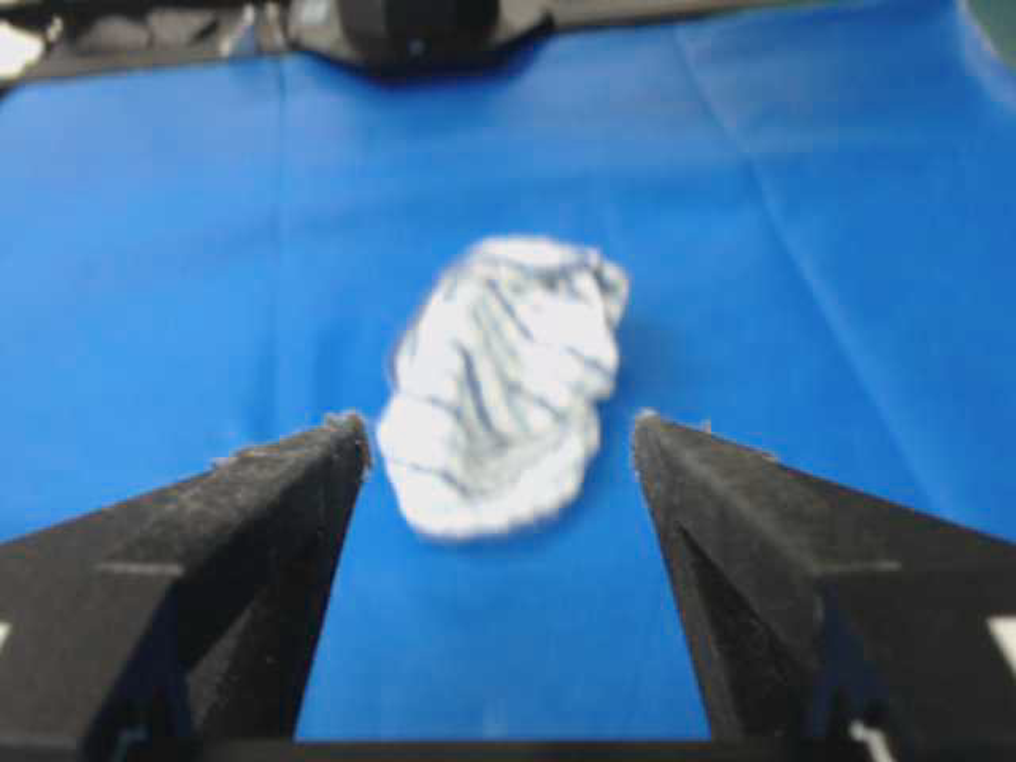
Q: Width across the towel, please.
A: 9.5 centimeters
Q: distance from camera to the towel?
A: 44.2 centimeters
